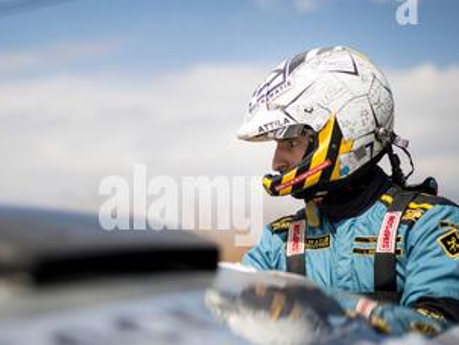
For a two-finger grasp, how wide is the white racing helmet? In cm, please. The white racing helmet has a width of 29 cm.
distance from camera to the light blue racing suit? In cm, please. The camera is separated from the light blue racing suit by 189 cm.
